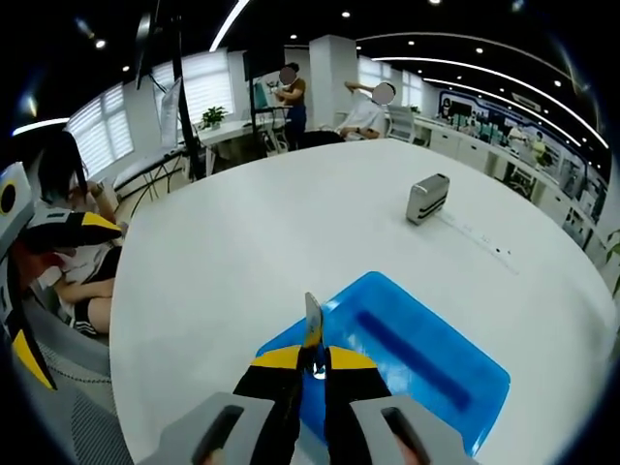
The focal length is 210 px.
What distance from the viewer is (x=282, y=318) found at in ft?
0.657

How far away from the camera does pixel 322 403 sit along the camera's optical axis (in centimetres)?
12.8

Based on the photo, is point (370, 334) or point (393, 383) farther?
point (370, 334)

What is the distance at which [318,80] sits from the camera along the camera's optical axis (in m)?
2.507

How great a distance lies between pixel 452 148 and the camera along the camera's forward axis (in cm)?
167.3

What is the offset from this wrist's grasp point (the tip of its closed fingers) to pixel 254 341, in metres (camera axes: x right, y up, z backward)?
(-0.061, -0.032, -0.054)

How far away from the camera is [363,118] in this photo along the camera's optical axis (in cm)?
162.6

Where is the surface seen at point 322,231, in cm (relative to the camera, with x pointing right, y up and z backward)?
(1.4, 2.2, -30.8)

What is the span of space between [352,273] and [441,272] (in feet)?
0.407

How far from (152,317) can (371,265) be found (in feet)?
0.962

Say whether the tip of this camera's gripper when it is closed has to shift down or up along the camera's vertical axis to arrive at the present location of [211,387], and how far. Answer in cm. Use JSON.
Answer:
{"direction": "down", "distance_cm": 7.0}

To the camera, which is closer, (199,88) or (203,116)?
(203,116)

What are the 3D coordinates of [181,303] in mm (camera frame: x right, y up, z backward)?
(-164, -72, -211)

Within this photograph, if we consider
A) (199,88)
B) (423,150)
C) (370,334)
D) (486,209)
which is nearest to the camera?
(370,334)

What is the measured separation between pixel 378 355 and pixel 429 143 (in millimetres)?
2673

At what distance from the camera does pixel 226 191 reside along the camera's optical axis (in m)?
0.448

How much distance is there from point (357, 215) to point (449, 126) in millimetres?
4670

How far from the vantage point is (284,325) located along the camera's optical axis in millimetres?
193

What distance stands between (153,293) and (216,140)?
1.880 m

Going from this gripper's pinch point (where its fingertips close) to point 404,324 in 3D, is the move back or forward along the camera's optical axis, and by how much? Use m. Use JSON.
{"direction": "forward", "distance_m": 0.031}

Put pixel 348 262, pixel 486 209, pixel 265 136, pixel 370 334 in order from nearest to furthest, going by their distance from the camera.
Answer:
pixel 370 334 < pixel 348 262 < pixel 486 209 < pixel 265 136

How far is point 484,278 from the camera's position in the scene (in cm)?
21.5

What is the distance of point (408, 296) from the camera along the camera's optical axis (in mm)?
150

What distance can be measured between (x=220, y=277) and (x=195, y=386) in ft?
0.465

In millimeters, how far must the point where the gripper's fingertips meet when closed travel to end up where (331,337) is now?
55

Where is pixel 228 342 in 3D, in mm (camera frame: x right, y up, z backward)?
(-85, -97, -177)

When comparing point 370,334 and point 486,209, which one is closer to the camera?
point 370,334
